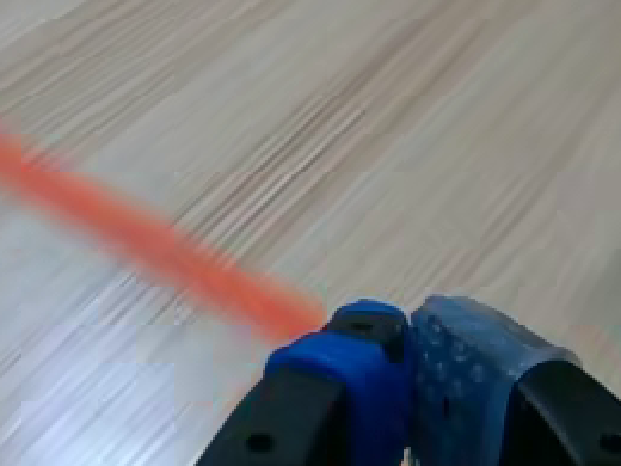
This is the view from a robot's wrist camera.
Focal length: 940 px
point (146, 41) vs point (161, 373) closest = Point (161, 373).
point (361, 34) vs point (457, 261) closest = Point (457, 261).
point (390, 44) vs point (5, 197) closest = Point (5, 197).
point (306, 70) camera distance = 42.4 centimetres.
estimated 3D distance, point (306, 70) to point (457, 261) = 12.7 centimetres.
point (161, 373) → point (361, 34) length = 21.0 centimetres.
